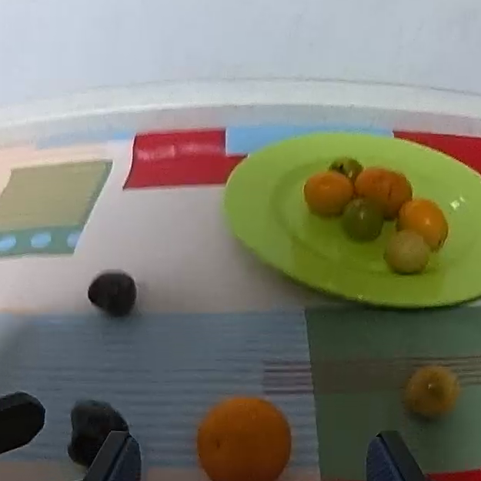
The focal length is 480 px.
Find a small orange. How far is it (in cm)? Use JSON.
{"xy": [244, 441], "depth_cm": 18.0}
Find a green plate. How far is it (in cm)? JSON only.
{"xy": [265, 208], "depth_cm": 33.2}
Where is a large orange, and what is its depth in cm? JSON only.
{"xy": [376, 184], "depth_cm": 31.0}
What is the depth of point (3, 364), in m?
0.25
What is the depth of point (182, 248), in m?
0.32
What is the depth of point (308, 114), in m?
0.41
